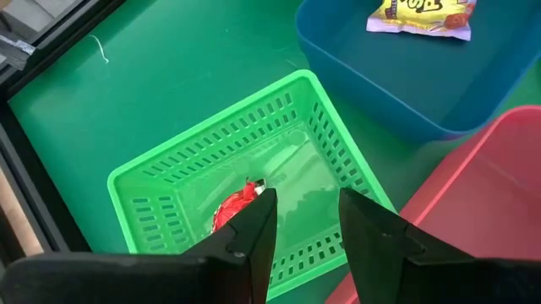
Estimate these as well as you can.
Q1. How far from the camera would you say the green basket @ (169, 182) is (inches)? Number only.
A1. 8.5

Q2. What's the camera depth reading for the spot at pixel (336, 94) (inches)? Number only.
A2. 8.5

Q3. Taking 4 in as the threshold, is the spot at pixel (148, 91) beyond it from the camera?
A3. Yes

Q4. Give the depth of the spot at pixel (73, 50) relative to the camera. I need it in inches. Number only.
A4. 10.9

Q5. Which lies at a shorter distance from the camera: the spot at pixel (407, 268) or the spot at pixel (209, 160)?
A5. spot at pixel (407, 268)

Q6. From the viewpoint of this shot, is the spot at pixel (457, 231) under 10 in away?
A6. Yes

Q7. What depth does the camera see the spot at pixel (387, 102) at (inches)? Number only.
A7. 6.3

